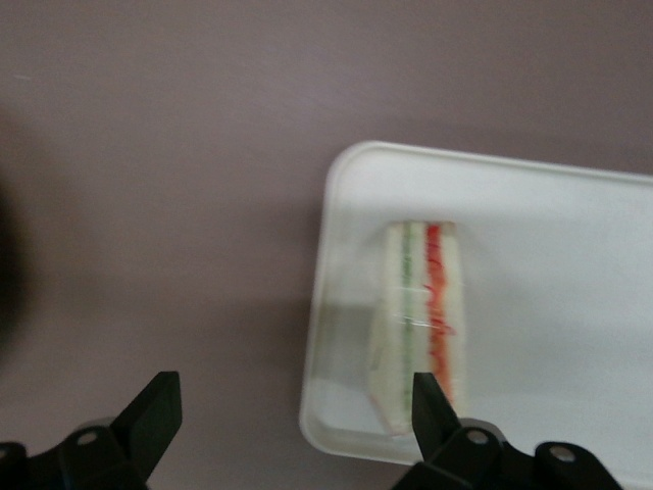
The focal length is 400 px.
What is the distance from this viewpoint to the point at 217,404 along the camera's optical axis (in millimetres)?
349

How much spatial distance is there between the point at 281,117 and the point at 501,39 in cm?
16.0

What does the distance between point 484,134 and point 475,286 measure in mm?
113

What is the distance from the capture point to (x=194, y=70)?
283mm

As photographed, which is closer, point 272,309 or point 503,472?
point 503,472

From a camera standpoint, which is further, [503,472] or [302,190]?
[302,190]

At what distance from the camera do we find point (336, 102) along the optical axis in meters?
0.282

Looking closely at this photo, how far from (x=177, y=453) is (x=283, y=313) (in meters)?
0.176

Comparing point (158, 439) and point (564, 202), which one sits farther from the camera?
point (564, 202)

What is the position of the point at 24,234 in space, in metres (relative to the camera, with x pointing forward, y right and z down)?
(0.321, -0.248, -0.013)

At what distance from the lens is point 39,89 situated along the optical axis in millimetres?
293

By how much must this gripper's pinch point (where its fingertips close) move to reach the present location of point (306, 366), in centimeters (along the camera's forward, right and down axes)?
(16.8, -0.7, 4.5)

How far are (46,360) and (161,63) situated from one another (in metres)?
0.274

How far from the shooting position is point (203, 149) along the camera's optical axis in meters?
0.296

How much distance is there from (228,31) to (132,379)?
0.296 m

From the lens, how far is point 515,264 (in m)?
0.300

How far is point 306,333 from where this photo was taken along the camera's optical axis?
1.074 ft

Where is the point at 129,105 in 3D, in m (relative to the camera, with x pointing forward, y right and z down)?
(0.291, -0.148, -0.107)

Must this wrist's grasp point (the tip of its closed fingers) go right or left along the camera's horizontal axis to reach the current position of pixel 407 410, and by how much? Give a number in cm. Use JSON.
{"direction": "right", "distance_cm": 5.6}

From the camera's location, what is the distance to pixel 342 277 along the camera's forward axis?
12.20 inches

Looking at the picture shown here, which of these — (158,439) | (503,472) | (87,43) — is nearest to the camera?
(503,472)

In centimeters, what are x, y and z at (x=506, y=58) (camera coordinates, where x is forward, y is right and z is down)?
(26.8, 12.1, -13.1)

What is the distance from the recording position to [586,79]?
0.881 ft

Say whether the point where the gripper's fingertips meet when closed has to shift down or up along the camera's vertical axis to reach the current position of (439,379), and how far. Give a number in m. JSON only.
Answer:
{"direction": "down", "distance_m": 0.024}

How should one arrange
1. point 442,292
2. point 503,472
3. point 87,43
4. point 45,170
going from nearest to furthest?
1. point 503,472
2. point 442,292
3. point 87,43
4. point 45,170

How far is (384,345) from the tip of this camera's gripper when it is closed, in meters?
0.103

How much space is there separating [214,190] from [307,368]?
0.162 m
